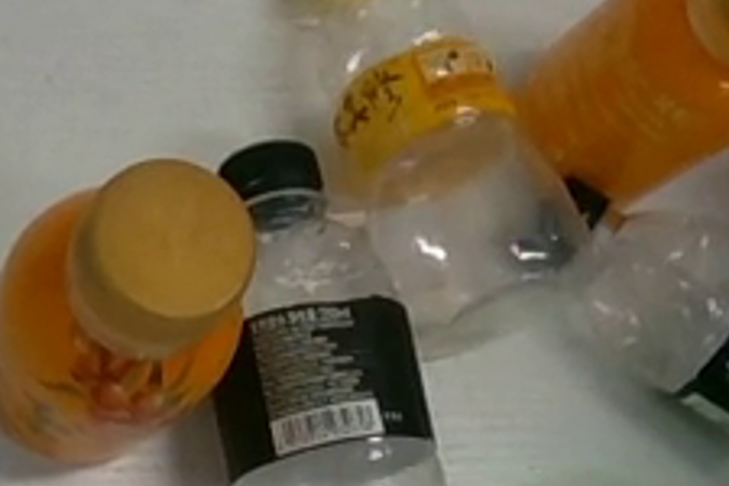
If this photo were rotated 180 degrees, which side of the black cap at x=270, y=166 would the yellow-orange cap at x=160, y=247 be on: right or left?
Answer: right
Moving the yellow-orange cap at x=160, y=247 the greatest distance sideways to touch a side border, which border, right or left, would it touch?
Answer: right
